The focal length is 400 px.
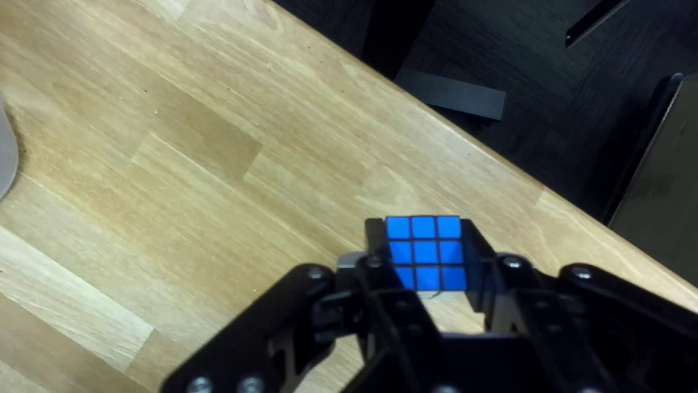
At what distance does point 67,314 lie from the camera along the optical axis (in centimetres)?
20.4

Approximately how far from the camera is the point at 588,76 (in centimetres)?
100.7

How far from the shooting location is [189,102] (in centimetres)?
21.2

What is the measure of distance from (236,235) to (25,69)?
0.139 m

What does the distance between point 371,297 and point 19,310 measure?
201 millimetres

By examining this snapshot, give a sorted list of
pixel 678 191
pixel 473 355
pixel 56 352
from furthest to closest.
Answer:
pixel 678 191, pixel 56 352, pixel 473 355

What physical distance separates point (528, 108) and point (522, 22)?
8.52 inches

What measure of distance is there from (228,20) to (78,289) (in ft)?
0.526

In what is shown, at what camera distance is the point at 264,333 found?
0.094m

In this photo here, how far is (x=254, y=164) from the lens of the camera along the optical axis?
21.3 centimetres

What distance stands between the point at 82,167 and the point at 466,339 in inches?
8.15

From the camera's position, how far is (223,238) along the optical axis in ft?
0.689

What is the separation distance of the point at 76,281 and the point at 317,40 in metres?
0.178

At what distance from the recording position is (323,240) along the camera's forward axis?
0.212 metres

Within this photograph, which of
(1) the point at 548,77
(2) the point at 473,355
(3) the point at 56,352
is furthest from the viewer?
(1) the point at 548,77

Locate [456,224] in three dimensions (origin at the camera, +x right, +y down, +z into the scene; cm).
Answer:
(4.3, 1.0, 15.9)

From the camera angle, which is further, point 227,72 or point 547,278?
point 227,72

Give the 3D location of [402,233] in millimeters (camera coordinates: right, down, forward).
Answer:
(21, 14, 156)

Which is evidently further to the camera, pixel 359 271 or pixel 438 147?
pixel 438 147

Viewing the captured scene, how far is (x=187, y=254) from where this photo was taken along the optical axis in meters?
0.209

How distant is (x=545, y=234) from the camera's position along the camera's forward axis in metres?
0.216

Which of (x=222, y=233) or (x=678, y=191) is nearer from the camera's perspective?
(x=222, y=233)

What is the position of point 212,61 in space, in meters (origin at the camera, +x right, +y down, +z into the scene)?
(-0.073, -0.073, 0.214)
